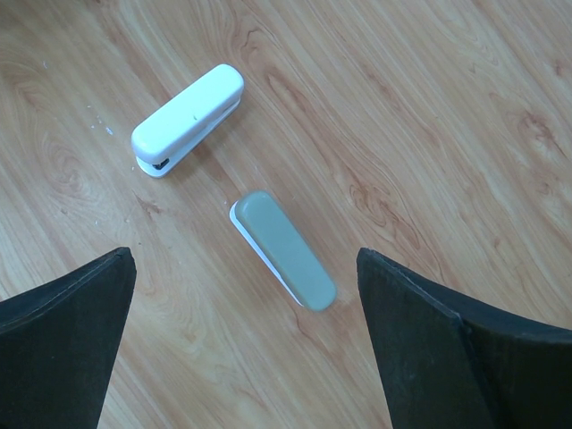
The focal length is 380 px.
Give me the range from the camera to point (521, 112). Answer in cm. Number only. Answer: 39.8
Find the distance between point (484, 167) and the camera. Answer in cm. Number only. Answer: 38.1
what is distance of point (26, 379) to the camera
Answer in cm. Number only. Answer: 7.3
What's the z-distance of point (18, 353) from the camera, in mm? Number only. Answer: 70
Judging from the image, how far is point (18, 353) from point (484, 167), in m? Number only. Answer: 0.399
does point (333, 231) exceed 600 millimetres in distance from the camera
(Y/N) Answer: N
